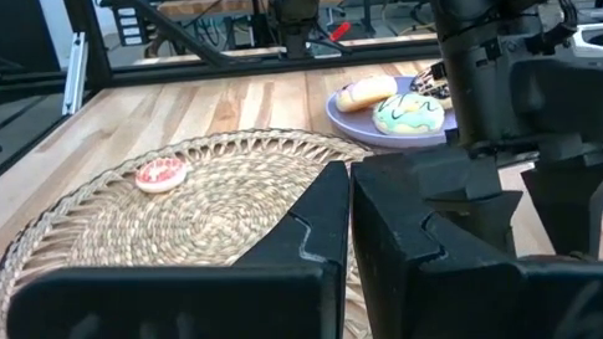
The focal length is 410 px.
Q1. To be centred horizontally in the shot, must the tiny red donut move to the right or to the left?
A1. right

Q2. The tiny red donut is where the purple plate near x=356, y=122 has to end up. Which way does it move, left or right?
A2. left

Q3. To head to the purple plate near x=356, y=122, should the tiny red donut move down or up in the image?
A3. up

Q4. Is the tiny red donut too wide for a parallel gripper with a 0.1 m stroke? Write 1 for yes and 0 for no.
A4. 0

